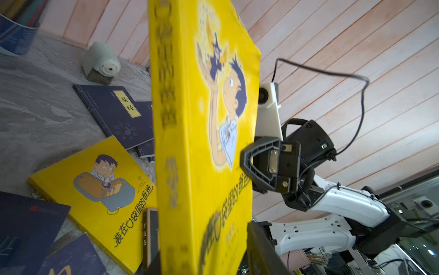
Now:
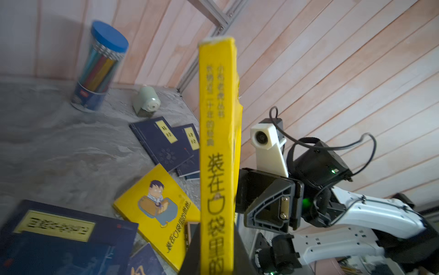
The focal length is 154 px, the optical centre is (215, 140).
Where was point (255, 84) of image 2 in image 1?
hidden
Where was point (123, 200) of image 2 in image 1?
[49, 174]
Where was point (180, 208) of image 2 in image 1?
[139, 193]
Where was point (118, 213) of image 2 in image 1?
[36, 192]
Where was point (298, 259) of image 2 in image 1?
[275, 247]
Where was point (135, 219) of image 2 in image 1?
[66, 200]
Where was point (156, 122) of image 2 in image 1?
[114, 91]
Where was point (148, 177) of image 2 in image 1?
[94, 149]
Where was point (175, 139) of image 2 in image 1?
[139, 114]
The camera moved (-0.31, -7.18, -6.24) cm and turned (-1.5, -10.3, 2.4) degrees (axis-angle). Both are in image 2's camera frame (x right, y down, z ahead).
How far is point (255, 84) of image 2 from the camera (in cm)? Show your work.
In image 1: hidden, so can't triangulate
Depth by eye ≈ 70.2 cm
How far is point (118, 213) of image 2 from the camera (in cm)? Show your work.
In image 1: (36, 192)
Lens distortion: small, but non-square pixels can throw off triangulation
Depth by eye ≈ 33.1 cm
